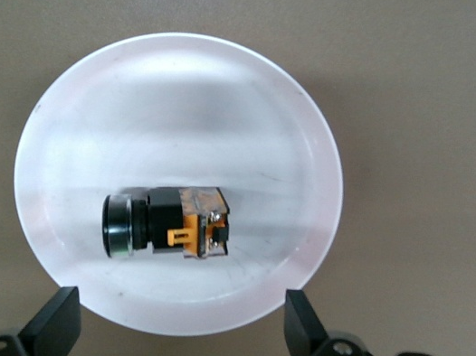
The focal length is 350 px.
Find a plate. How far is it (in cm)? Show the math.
Position in the image: (178, 87)
Endpoints: (14, 184), (342, 184)
Apparent size = 342 − 14 = 328 px
Actual size ≈ 18.2 cm
Distance from the camera = focal length × actual size / apparent size = 350 × 18.2 / 328 = 19.4 cm
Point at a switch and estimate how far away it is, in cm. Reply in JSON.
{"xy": [166, 223], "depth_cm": 18.7}
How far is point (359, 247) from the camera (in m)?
0.232
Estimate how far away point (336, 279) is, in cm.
23.9
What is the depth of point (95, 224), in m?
0.223
